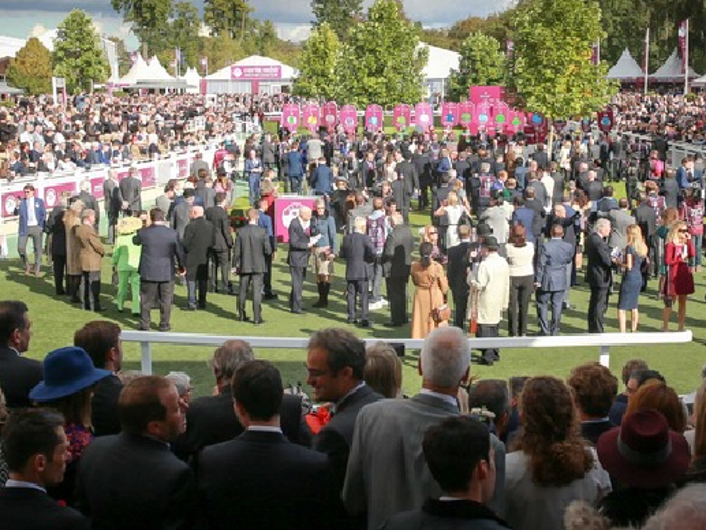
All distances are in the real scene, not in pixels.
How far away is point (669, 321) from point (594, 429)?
34.0 ft

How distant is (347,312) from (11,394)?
10658mm

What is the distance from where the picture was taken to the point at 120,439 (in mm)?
4501

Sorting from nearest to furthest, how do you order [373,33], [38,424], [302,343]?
[38,424], [302,343], [373,33]

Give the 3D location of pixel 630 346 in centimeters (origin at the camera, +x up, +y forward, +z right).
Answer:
(-100, 1305, 344)

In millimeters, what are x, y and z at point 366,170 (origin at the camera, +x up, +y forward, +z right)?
(2446, 27058, 361)

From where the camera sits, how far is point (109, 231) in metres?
23.2

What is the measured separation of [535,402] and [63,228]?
13.5m

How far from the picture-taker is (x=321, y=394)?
504cm

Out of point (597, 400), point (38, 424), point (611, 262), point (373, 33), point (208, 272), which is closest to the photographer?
point (38, 424)

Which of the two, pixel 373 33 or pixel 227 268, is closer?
pixel 227 268

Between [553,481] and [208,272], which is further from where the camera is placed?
[208,272]

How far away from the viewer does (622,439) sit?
3834 mm

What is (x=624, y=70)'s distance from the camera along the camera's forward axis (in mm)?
70858

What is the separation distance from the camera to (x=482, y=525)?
3.33m

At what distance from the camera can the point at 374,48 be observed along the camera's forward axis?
69.3m

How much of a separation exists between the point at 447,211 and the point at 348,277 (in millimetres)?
2815

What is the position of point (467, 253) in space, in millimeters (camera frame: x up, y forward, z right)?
(158, 14053, 1536)

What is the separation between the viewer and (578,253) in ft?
58.1

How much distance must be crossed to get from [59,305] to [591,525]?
1424 cm

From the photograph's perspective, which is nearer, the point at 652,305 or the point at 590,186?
the point at 652,305

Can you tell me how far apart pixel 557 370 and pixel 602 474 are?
7595 millimetres

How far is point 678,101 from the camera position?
61.1 m
